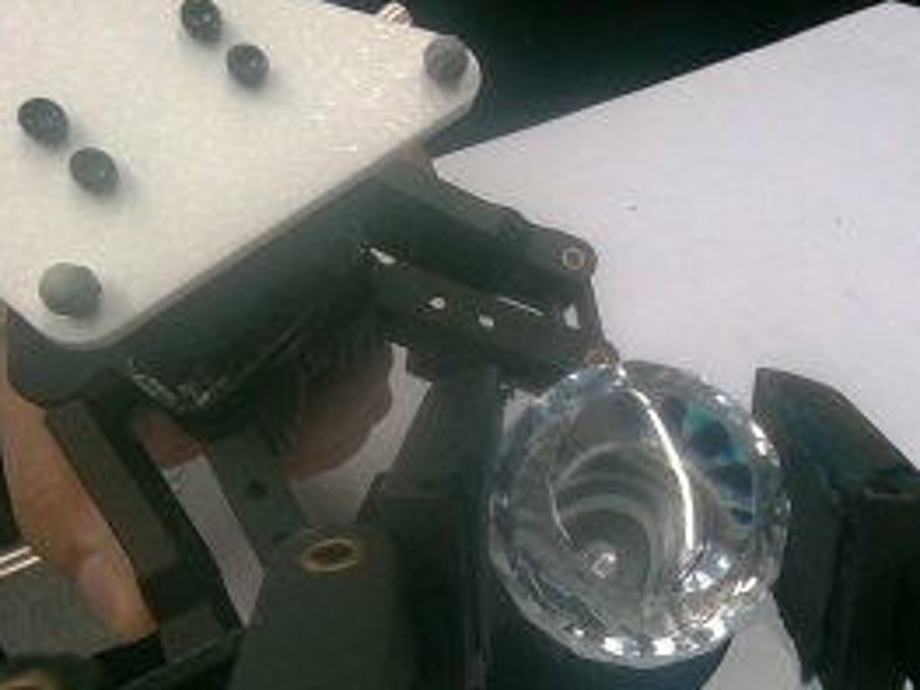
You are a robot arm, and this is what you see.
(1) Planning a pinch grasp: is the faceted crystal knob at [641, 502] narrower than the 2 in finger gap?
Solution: Yes
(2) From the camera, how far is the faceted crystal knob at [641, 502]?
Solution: Roughly 9 cm
